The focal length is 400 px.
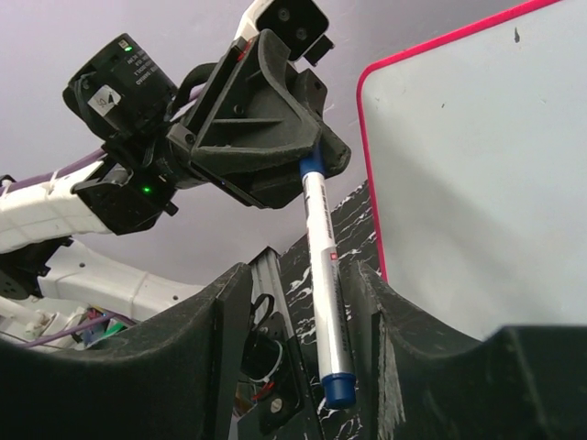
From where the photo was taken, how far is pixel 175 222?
2.610 ft

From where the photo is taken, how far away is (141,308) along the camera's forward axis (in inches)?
19.76

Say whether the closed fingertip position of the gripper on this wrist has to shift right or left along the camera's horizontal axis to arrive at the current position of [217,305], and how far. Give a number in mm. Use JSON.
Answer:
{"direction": "left", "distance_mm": 22}

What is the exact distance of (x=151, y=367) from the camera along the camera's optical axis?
6.6cm

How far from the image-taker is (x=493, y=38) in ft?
0.731

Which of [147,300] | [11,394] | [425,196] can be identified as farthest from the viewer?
[147,300]

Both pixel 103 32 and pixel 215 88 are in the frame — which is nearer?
pixel 215 88

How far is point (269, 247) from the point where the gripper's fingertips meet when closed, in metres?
0.710

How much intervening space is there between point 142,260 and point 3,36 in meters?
0.429

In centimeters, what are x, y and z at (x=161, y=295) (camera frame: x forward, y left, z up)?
(51.3, 16.6, -9.6)

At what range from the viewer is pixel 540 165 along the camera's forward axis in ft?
0.701

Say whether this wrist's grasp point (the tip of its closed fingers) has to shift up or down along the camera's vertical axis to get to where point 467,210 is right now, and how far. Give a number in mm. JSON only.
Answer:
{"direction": "up", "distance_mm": 26}

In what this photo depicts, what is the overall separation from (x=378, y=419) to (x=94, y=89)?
10.94 inches

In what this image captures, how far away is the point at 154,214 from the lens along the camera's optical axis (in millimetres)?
345

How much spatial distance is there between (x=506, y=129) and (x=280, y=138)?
137 millimetres

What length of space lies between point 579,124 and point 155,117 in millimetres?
269

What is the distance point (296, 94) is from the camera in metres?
0.255

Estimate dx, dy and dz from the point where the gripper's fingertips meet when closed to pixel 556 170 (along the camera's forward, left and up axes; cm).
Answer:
(5.8, -14.1, 4.6)

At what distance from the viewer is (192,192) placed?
2.546 ft

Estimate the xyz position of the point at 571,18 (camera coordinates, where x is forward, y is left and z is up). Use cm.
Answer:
(18.7, -13.7, 10.0)

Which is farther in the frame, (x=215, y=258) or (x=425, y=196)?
(x=215, y=258)

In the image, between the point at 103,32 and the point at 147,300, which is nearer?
the point at 147,300

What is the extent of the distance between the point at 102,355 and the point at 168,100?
263 millimetres

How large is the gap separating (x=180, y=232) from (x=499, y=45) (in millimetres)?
689

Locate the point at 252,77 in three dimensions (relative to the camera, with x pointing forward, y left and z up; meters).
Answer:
(0.234, 0.023, 0.083)

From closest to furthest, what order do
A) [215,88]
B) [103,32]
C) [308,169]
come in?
[308,169]
[215,88]
[103,32]

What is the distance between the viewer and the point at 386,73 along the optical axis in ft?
0.983
